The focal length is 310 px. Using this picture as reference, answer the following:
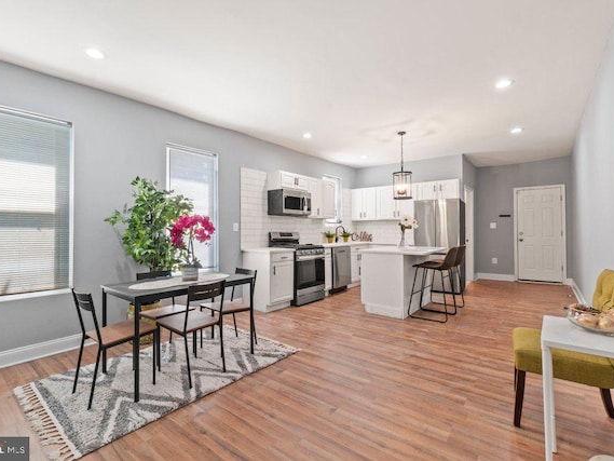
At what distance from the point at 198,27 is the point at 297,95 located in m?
1.43

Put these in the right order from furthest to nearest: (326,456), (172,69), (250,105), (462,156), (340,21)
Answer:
(462,156)
(250,105)
(172,69)
(340,21)
(326,456)

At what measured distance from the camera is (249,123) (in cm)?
451

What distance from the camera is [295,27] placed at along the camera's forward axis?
7.92 feet

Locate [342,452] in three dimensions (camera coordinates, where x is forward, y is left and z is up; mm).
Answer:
(1690, -188, -1190)

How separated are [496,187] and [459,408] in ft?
21.8

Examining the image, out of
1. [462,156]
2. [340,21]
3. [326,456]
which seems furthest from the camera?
[462,156]

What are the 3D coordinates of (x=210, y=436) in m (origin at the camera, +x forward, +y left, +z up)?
(1.82, 0.56, -1.20)

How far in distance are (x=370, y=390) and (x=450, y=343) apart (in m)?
1.37

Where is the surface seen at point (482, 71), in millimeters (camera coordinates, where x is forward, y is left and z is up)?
(3114, -1711, 1548)

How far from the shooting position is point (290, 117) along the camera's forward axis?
4289 millimetres

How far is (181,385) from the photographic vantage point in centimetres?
238

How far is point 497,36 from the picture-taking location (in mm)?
2549

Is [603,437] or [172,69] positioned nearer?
[603,437]

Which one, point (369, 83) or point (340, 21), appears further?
point (369, 83)

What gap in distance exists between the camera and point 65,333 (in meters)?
3.10

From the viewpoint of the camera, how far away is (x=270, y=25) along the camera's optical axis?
2381mm

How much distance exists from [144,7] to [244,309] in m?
2.55

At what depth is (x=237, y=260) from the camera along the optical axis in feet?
15.8

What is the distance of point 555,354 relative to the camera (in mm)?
1780

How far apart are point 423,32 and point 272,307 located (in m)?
3.72

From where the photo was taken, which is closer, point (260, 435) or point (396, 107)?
point (260, 435)

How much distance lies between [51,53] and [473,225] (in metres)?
7.71
